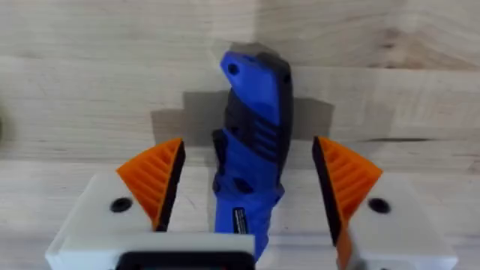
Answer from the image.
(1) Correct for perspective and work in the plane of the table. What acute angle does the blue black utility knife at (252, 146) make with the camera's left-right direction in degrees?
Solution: 88 deg
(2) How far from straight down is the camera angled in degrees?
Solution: 31 deg
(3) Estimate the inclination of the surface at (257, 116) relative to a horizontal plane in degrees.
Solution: 5 deg
